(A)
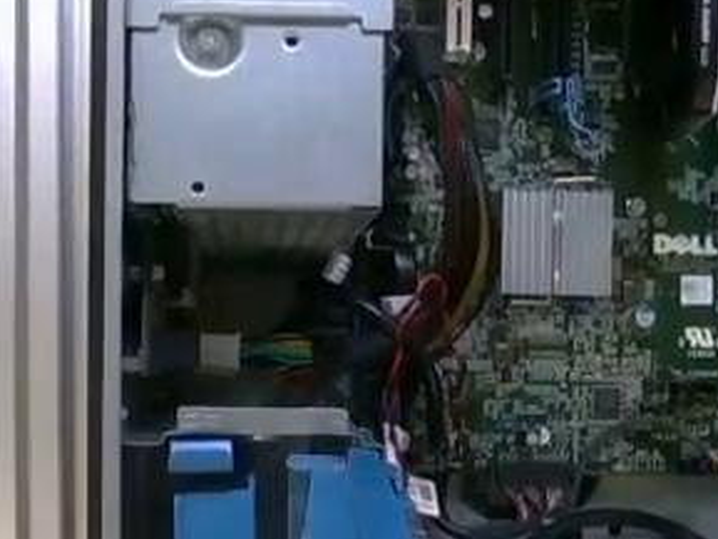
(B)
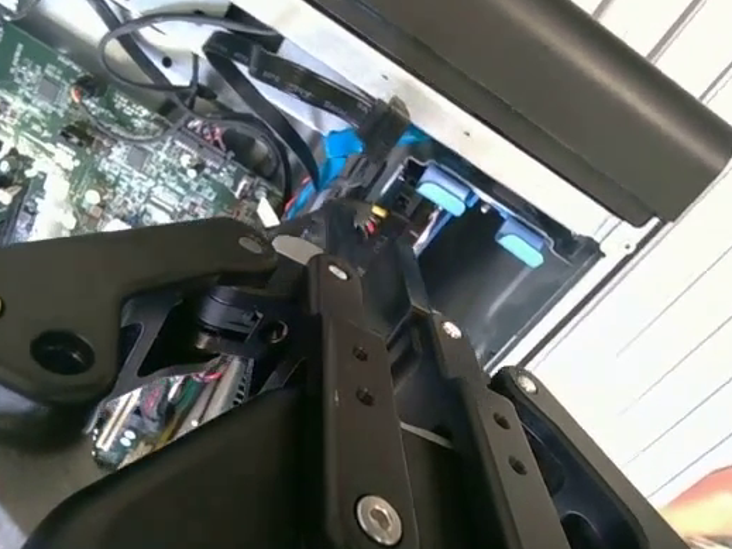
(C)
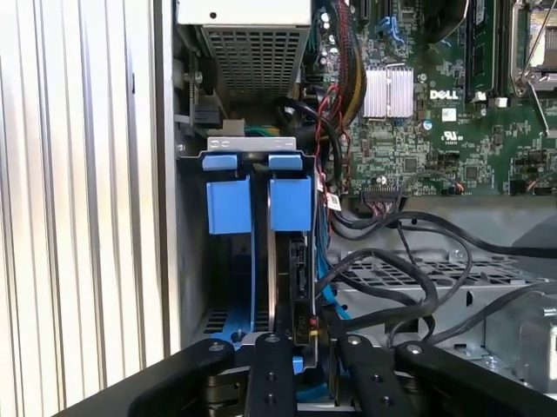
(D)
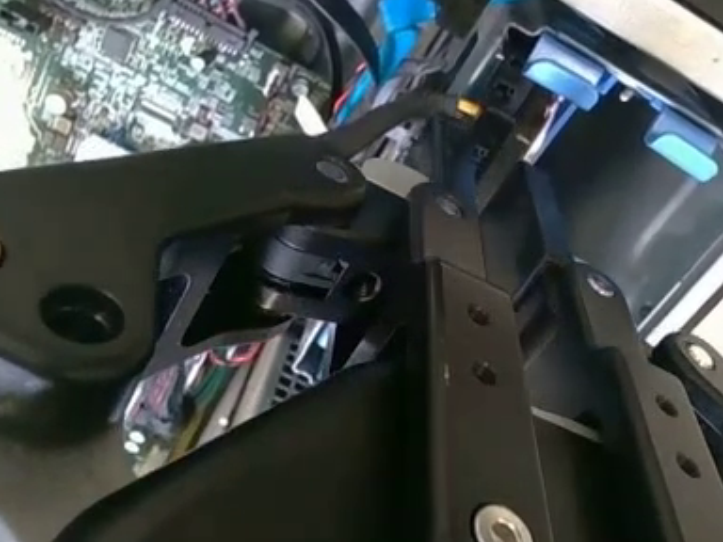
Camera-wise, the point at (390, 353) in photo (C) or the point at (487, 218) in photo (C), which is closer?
the point at (390, 353) in photo (C)
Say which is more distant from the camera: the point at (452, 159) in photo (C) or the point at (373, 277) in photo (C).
the point at (452, 159) in photo (C)
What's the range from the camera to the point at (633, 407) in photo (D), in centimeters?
about 9.4 cm
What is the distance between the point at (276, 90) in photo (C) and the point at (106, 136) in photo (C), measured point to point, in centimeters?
about 16.7 cm
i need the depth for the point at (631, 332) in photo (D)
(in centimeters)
about 11.4 cm
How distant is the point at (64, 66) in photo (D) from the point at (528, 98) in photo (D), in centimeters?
about 22.6 cm
